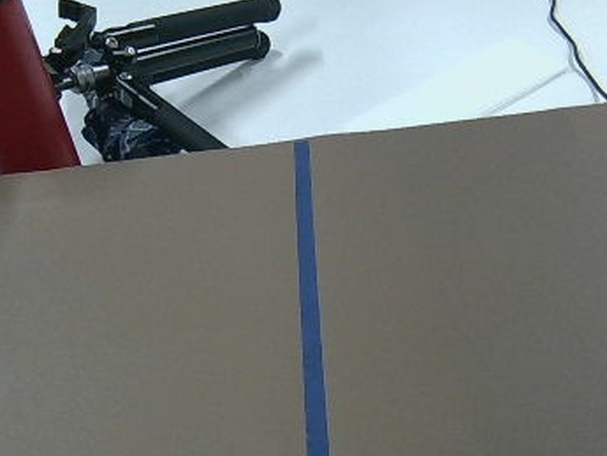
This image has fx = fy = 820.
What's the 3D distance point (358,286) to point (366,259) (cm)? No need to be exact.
2 centimeters
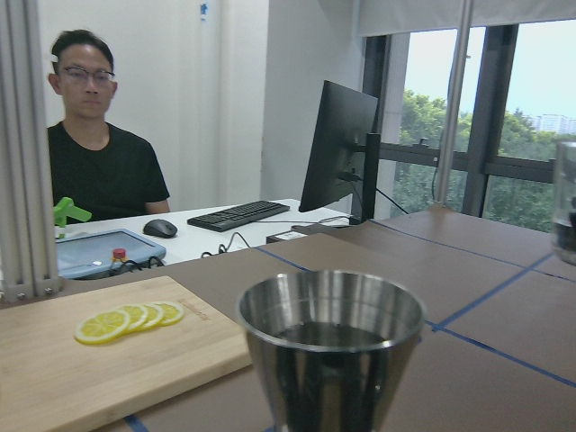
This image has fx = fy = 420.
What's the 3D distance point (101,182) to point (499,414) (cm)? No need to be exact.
132 centimeters
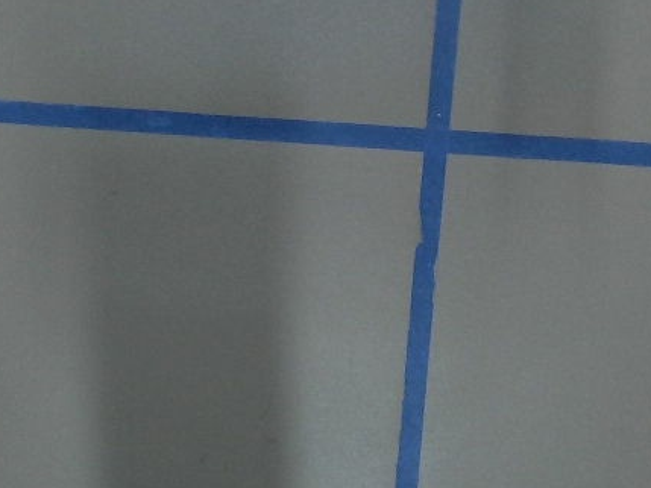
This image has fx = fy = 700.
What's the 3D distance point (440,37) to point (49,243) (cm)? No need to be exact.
19 centimeters
